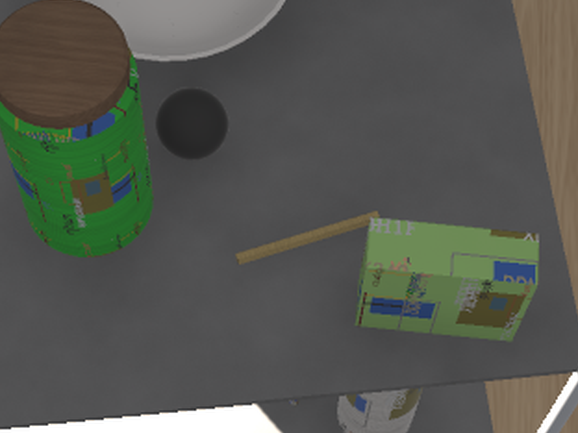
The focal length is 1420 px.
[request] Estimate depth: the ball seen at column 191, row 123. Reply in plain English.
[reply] 0.754 m, roughly.
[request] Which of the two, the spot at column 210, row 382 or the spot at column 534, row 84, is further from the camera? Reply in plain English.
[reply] That would be the spot at column 534, row 84.
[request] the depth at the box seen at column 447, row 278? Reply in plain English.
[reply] That's 0.680 m.
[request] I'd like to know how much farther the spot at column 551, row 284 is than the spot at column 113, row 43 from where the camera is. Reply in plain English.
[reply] Roughly 0.115 m.
